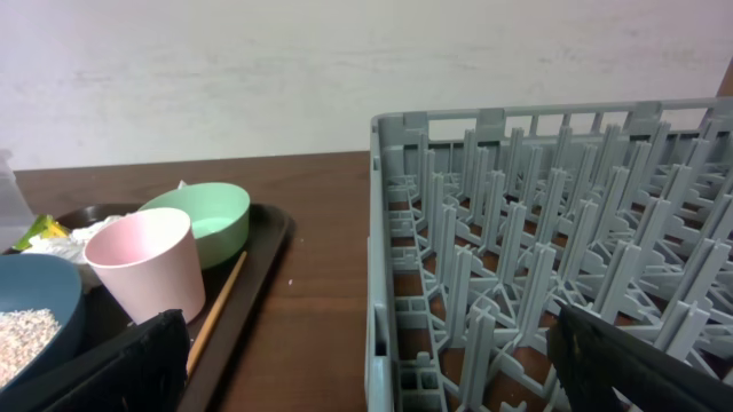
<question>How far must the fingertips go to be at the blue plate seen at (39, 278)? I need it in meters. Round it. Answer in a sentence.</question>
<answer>The separation between the fingertips and the blue plate measures 0.37 m.</answer>
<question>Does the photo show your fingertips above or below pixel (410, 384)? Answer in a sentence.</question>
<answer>The fingertips appear above pixel (410, 384) in the photo.</answer>
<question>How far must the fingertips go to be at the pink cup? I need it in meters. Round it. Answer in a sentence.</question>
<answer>The separation between the fingertips and the pink cup measures 0.23 m.</answer>
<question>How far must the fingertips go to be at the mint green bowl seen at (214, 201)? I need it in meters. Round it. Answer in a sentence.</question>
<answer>The separation between the fingertips and the mint green bowl measures 0.38 m.</answer>
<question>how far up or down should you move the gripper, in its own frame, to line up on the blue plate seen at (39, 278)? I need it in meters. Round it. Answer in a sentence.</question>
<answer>The TCP, moving up or down in the tool frame to center on the blue plate seen at (39, 278), needs to go 0.12 m down.</answer>
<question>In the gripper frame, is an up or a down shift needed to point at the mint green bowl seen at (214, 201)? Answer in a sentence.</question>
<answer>In gripper coordinates, pointing straight at the mint green bowl seen at (214, 201) requires the gripper to move down.</answer>
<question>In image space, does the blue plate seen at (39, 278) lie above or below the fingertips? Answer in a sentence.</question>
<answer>In the image, the blue plate seen at (39, 278) is above the fingertips.</answer>
